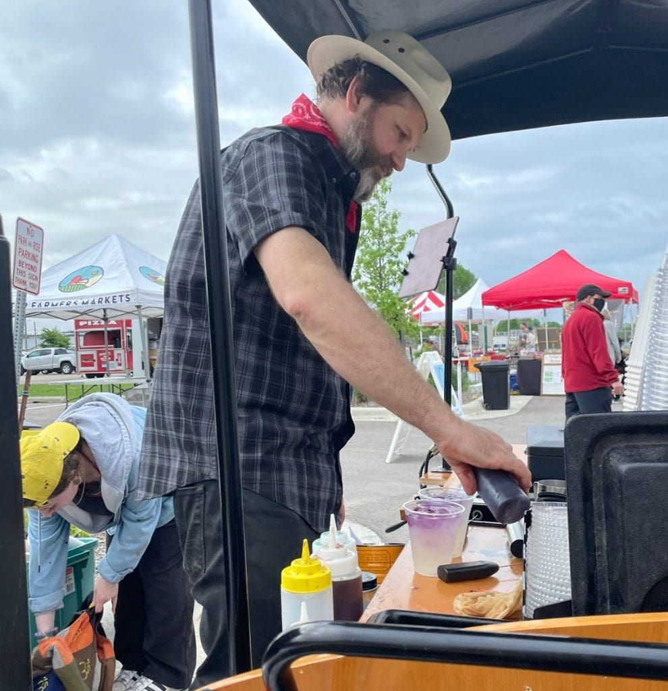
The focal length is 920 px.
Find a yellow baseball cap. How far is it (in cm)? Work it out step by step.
Pixel: (46, 459)
Opposite edges: (29, 499), (61, 422)
Apparent size = √((61 - 29)² + (499 - 422)²) = 83 px
Physical size ≈ 20.6 cm
Distance = focal length · physical size / apparent size = 920 · 20.6 / 83 = 228.3 cm
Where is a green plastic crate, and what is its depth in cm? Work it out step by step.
Pixel: (74, 582)
Opposite edges: (32, 646), (96, 538)
Apparent size = √((96 - 32)² + (646 - 538)²) = 126 px
Physical size ≈ 38.7 cm
Distance = focal length · physical size / apparent size = 920 · 38.7 / 126 = 282.6 cm
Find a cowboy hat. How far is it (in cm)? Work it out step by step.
Pixel: (404, 69)
Opposite edges: (321, 36), (449, 137)
Apparent size = √((449 - 321)² + (137 - 36)²) = 163 px
Physical size ≈ 35.3 cm
Distance = focal length · physical size / apparent size = 920 · 35.3 / 163 = 199.2 cm
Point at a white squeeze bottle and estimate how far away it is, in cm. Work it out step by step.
Pixel: (343, 576)
Opposite edges: (331, 517), (353, 621)
Apparent size = √((353 - 331)² + (621 - 517)²) = 106 px
Physical size ≈ 17.2 cm
Distance = focal length · physical size / apparent size = 920 · 17.2 / 106 = 149.3 cm
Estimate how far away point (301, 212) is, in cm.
154.7
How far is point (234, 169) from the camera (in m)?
1.622
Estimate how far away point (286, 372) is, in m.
1.709
